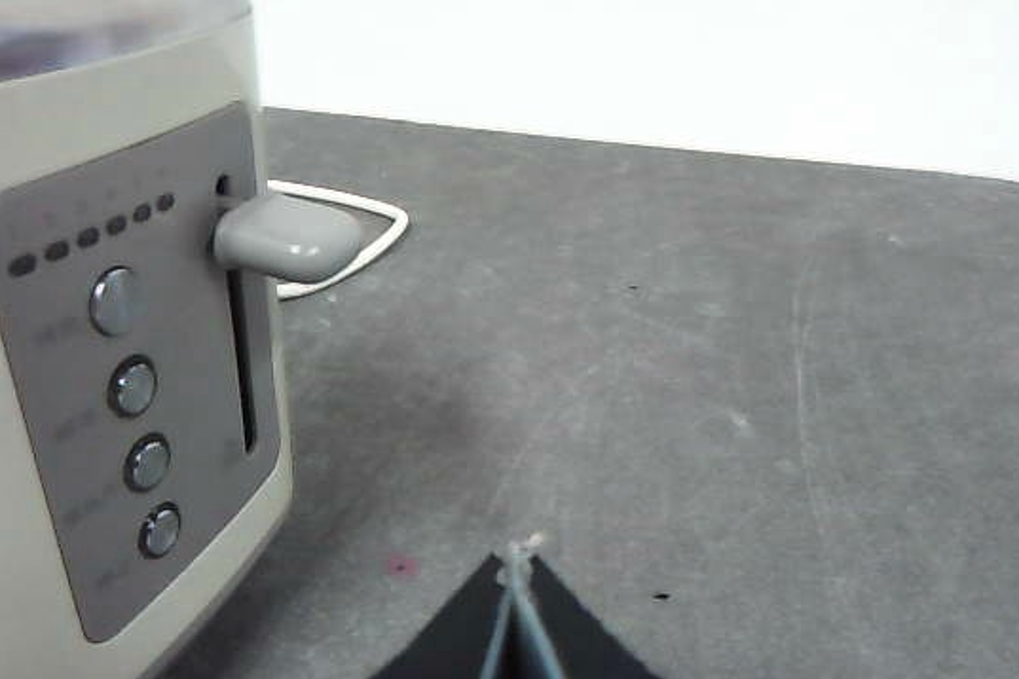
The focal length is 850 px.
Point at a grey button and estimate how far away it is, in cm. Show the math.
Pixel: (160, 530)
Opposite edges: (148, 555), (174, 504)
Size in pixels = sqrt((174 - 148)^2 + (555 - 504)^2) = 57 px
Physical size ≈ 1.3 cm
Depth = focal length * physical size / size in pixels = 850 * 1.3 / 57 = 19.4 cm
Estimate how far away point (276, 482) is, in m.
0.262
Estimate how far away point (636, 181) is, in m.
0.643
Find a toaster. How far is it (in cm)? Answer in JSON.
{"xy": [101, 478], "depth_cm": 18.3}
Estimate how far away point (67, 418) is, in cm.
17.0
